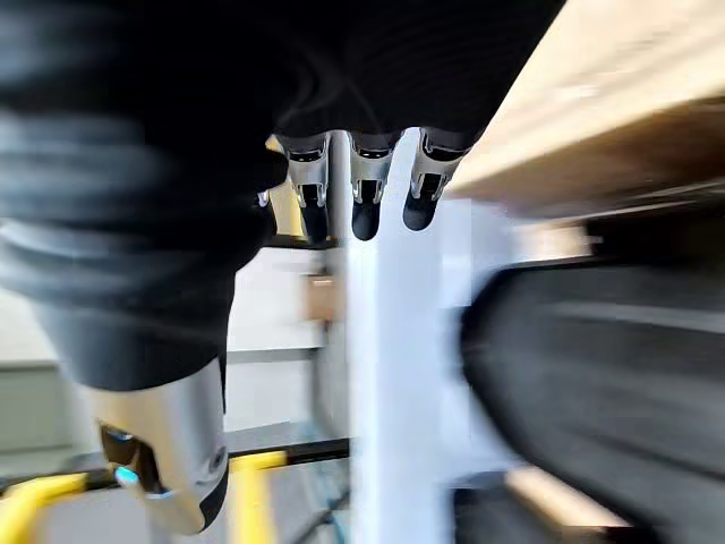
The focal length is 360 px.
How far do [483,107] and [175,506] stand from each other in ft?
0.355

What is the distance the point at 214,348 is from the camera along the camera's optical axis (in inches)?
2.65

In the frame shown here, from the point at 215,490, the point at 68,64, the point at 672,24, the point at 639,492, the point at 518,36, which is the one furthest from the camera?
the point at 639,492

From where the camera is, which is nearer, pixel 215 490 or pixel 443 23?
pixel 443 23

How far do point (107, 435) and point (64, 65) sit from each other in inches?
2.41

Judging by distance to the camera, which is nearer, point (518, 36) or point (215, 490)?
point (518, 36)

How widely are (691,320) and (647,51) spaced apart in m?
0.112

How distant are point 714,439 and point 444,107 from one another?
0.586ft

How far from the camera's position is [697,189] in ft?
0.525

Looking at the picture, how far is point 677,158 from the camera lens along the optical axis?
5.93 inches

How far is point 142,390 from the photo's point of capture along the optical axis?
0.062 metres

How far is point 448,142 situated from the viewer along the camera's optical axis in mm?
102

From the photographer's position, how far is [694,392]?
6.00 inches

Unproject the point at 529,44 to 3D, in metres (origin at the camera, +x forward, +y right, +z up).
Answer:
(0.062, 0.032, 0.043)

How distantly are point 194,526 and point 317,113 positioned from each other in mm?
95

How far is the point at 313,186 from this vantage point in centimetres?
14.5

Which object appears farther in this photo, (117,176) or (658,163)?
(658,163)

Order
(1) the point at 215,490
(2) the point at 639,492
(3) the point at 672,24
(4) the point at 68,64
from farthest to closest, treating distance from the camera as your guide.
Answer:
1. (2) the point at 639,492
2. (3) the point at 672,24
3. (1) the point at 215,490
4. (4) the point at 68,64

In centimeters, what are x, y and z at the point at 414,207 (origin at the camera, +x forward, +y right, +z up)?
(15.2, 2.9, 3.5)

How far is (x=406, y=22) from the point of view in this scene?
0.174 ft

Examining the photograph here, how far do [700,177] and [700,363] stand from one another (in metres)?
0.082

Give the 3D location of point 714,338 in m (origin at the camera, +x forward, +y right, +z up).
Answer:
(0.147, 0.154, -0.020)

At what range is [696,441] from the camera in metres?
0.151
